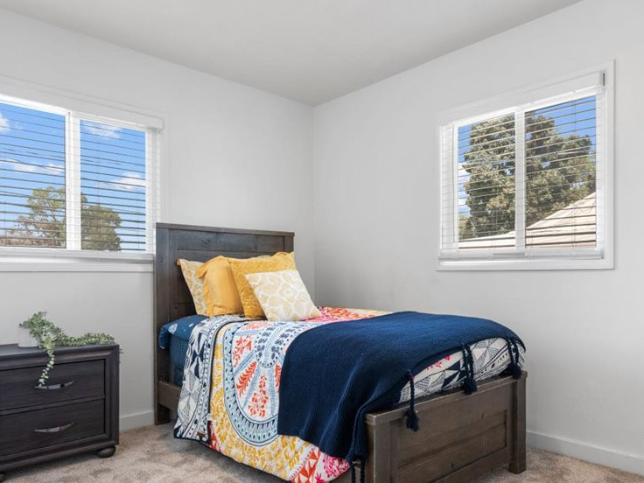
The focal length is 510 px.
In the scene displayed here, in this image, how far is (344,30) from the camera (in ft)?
10.6

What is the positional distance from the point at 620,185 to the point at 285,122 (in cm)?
273

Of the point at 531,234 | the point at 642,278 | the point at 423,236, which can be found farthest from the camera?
the point at 423,236

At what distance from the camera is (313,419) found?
2031 mm

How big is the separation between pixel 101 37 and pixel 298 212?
1.95m

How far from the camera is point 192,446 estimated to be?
301 centimetres

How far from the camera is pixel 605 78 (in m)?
2.74

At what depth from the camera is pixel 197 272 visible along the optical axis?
3.51 meters

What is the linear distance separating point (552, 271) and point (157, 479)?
243 centimetres

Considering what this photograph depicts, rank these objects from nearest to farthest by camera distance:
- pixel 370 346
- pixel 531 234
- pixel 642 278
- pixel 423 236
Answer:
pixel 370 346 < pixel 642 278 < pixel 531 234 < pixel 423 236

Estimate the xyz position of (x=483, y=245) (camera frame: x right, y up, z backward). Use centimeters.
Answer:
(107, -3, -330)

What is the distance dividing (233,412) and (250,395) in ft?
0.63

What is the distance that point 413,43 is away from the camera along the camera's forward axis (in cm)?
338

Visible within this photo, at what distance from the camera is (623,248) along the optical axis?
2.63m

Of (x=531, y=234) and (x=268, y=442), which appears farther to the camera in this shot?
(x=531, y=234)

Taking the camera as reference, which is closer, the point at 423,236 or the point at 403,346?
the point at 403,346

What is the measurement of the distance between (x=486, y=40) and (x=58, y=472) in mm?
3543

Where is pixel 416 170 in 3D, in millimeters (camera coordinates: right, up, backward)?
(702, 517, -3721)

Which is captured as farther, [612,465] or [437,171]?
[437,171]

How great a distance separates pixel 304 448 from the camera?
2095mm

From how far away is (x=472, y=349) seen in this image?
2.28 metres

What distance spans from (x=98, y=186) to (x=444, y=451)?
8.84ft

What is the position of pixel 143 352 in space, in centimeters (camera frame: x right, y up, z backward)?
(-122, -77, -351)
